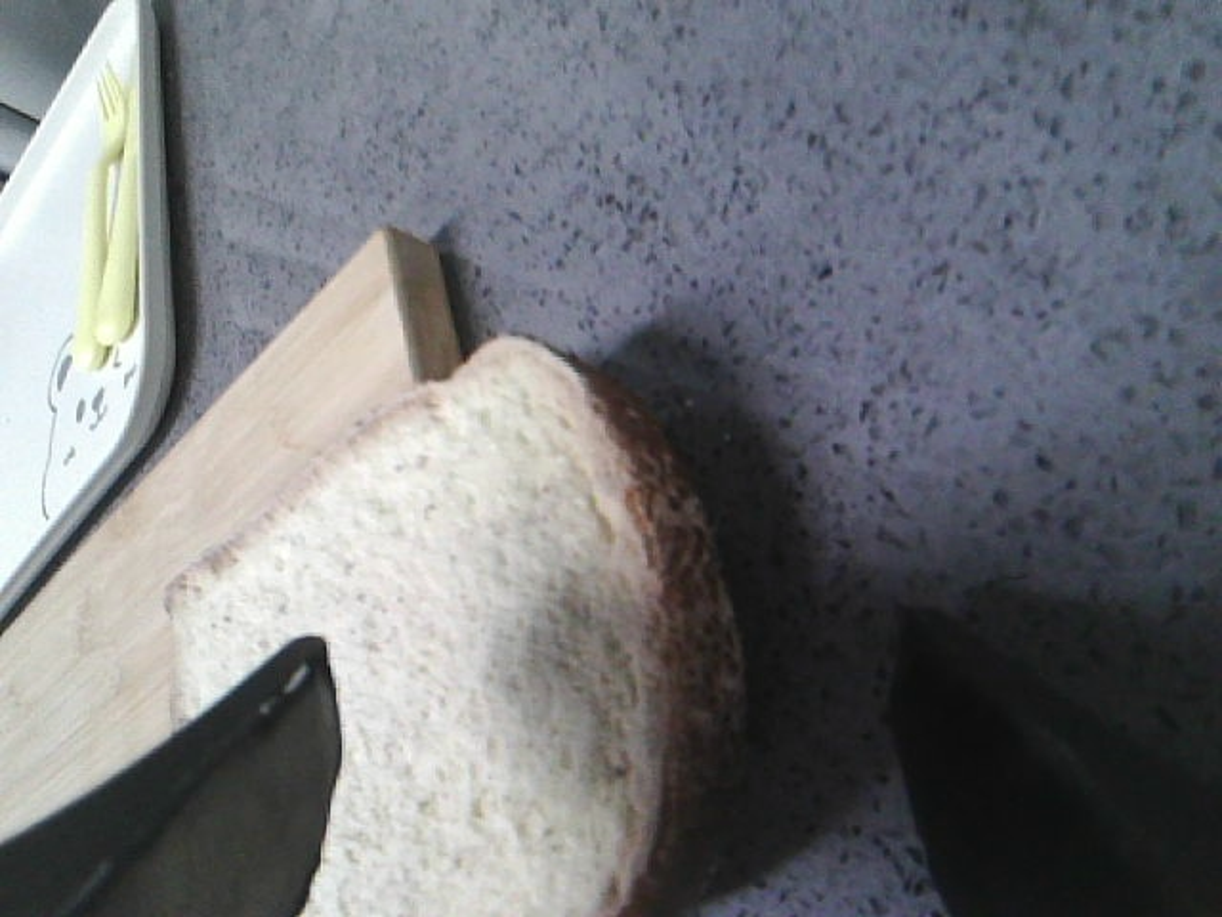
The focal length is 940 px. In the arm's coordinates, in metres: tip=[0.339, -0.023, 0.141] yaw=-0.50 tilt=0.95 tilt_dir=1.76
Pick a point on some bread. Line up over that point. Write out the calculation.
Bread: at (499, 562)
Where the gripper would land: (683, 697)
Gap right in the image ≈ -0.033 m
Gap up in the image ≈ 0.022 m
Image right, in the arm's axes = (cos(yaw), sin(yaw)) = (cos(-0.50), sin(-0.50)) = (0.878, -0.479)
Image up, in the arm's axes = (-sin(yaw), cos(yaw)) = (0.479, 0.878)
Move = gap right · image right + gap up · image up = -0.033 · (0.878, -0.479) + 0.022 · (0.479, 0.878) = (-0.018, 0.035) m
Goal = tip + move = (0.339, -0.023) + (-0.018, 0.035) = (0.321, 0.012) m
Length of the move = √((-0.018)² + 0.035²) = 0.039 m
Lined up before the move (within 0.02 m)? 0.039 ≥ 0.02, so no
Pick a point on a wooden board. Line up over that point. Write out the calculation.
Wooden board: at (86, 667)
Where the gripper would land: (683, 697)
Gap right in the image ≈ -0.242 m
Gap up in the image ≈ 0.020 m
Image right, in the arm's axes = (cos(yaw), sin(yaw)) = (cos(-0.50), sin(-0.50)) = (0.878, -0.479)
Image up, in the arm's axes = (-sin(yaw), cos(yaw)) = (0.479, 0.878)
Move = gap right · image right + gap up · image up = -0.242 · (0.878, -0.479) + 0.020 · (0.479, 0.878) = (-0.203, 0.133) m
Goal = tip + move = (0.339, -0.023) + (-0.203, 0.133) = (0.136, 0.110) m
Length of the move = √((-0.203)² + 0.133²) = 0.243 m
Lined up before the move (within 0.02 m)? 0.243 ≥ 0.02, so no
